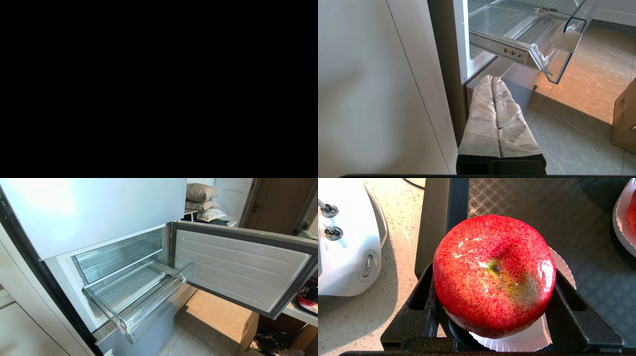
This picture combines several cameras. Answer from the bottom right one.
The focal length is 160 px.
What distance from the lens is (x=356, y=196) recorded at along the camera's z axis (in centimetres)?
13.7

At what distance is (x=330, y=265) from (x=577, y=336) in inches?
6.31

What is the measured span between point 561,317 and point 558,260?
0.273 feet

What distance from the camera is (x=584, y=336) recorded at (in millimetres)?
63

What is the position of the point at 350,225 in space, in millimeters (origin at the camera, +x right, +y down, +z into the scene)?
(-103, -35, 128)

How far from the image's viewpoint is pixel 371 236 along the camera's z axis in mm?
140

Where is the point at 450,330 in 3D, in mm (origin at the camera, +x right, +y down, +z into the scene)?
(-24, 57, 145)

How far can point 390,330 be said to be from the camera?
0.068 meters

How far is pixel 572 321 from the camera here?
0.233 ft

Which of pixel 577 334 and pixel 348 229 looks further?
pixel 348 229

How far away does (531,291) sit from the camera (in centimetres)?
7.7

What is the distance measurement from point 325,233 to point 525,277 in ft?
0.464

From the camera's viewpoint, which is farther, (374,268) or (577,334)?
(374,268)

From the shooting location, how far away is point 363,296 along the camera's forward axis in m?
0.169

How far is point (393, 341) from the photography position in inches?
2.52

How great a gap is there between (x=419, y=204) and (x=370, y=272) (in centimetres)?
9.6

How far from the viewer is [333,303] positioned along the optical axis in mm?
167

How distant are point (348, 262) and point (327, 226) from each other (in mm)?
29

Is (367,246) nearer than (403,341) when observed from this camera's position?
No

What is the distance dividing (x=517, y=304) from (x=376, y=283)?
6.33 inches

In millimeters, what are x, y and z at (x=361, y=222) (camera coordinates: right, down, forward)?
(-99, -39, 135)
